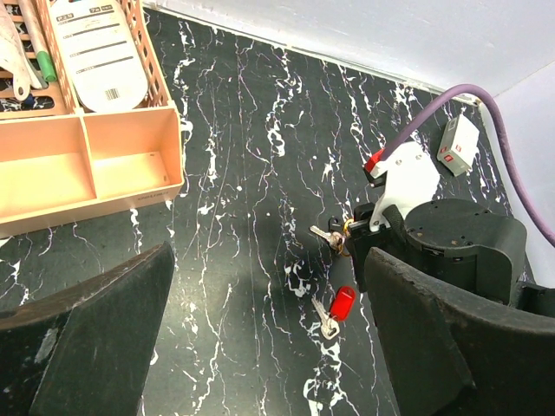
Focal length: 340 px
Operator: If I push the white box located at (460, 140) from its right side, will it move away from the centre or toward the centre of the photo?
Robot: Toward the centre
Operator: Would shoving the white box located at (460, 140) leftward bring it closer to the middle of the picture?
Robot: Yes
